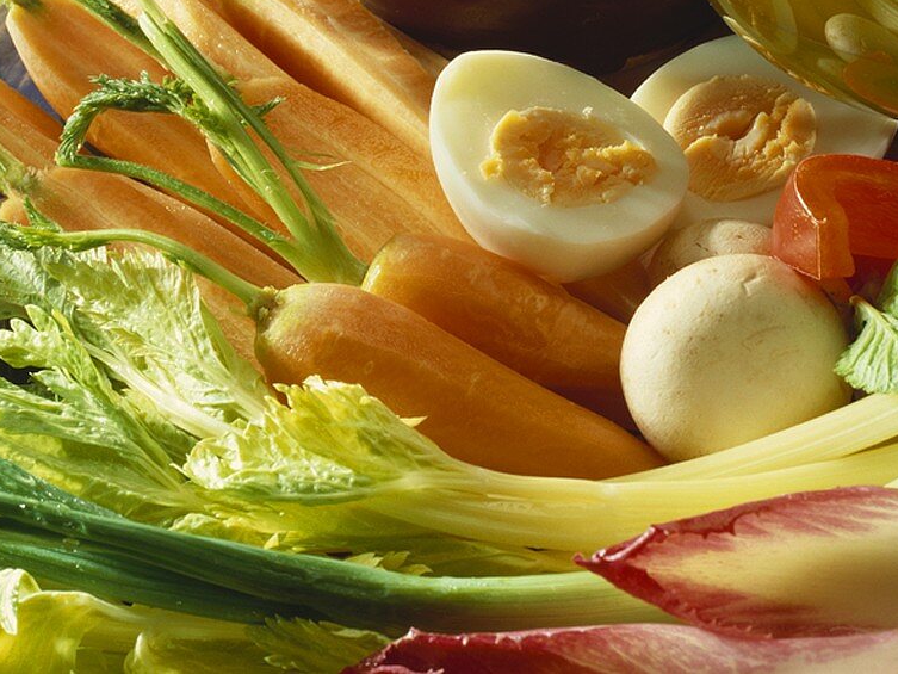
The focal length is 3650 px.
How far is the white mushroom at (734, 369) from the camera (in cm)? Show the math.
Edge pixels: (622, 344), (848, 342)
Physical size ≈ 4.1 cm
Apparent size = sqrt((848 - 622)^2 + (344 - 342)^2) = 226 px
Depth = focal length * physical size / apparent size = 3650 * 4.1 / 226 = 66.2 cm
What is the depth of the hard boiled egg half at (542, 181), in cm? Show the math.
Edge pixels: (433, 163), (687, 165)
Physical size ≈ 4.8 cm
Apparent size = sqrt((687 - 433)^2 + (165 - 163)^2) = 254 px
Depth = focal length * physical size / apparent size = 3650 * 4.8 / 254 = 69.0 cm
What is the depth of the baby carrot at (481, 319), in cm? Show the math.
Edge pixels: (369, 265), (626, 407)
Physical size ≈ 5.5 cm
Apparent size = sqrt((626 - 369)^2 + (407 - 265)^2) = 294 px
Depth = focal length * physical size / apparent size = 3650 * 5.5 / 294 = 68.3 cm
